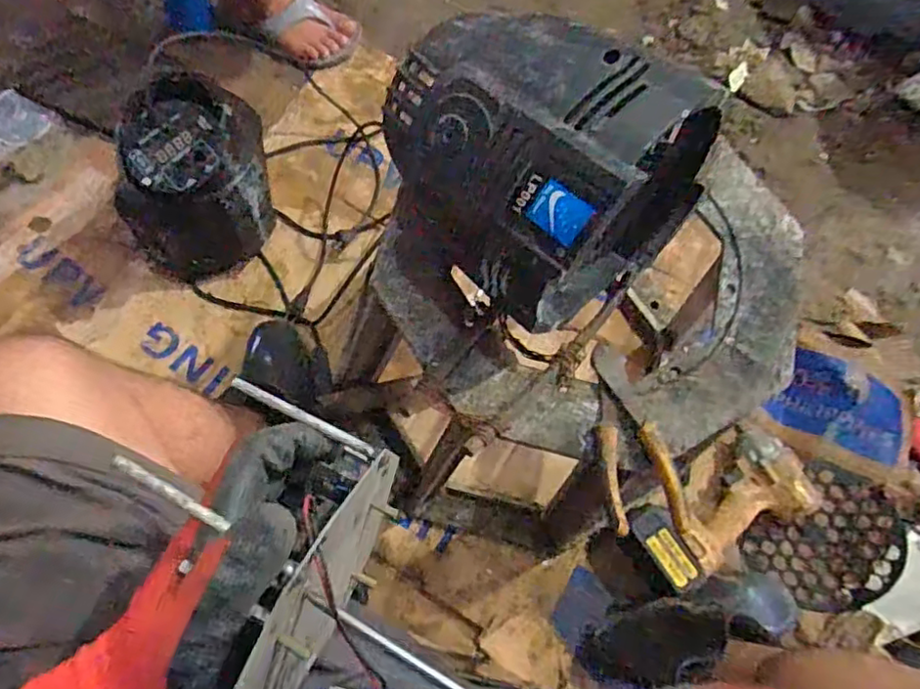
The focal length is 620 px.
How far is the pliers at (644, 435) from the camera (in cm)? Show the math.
Opposite edges: (597, 345), (688, 532)
True size parallel to the image plane ≈ 17.8 cm
Size in pixels = √((688 - 597)² + (532 - 345)²) = 208 px
Depth = focal length · true size / size in pixels = 620 · 17.8 / 208 = 53.1 cm
